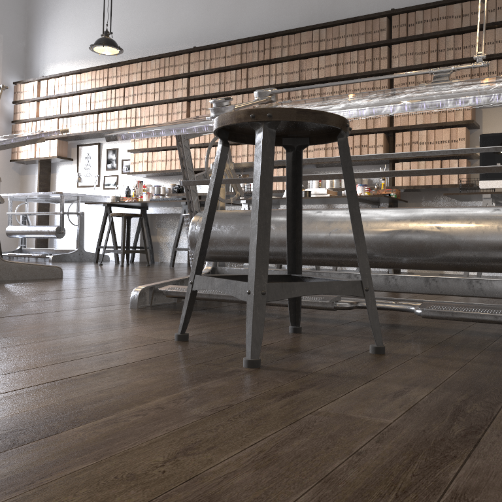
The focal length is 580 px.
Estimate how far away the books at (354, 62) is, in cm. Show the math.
Edges: (354, 50), (354, 73)
Physical size ≈ 22.3 cm
Apparent size = 73 − 50 = 23 px
Distance = focal length × physical size / apparent size = 580 × 22.3 / 23 = 562.3 cm
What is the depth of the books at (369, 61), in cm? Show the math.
Edges: (369, 48), (368, 71)
Physical size ≈ 22.1 cm
Apparent size = √((369 − 368)² + (71 − 48)²) = 23 px
Distance = focal length × physical size / apparent size = 580 × 22.1 / 23 = 557.3 cm
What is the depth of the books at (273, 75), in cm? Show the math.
Edges: (273, 63), (272, 85)
Physical size ≈ 22.2 cm
Apparent size = √((273 − 272)² + (85 − 63)²) = 22 px
Distance = focal length × physical size / apparent size = 580 × 22.2 / 22 = 585.3 cm
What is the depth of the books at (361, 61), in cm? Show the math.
Edges: (361, 49), (361, 72)
Physical size ≈ 21.9 cm
Apparent size = 72 − 49 = 23 px
Distance = focal length × physical size / apparent size = 580 × 21.9 / 23 = 552.3 cm
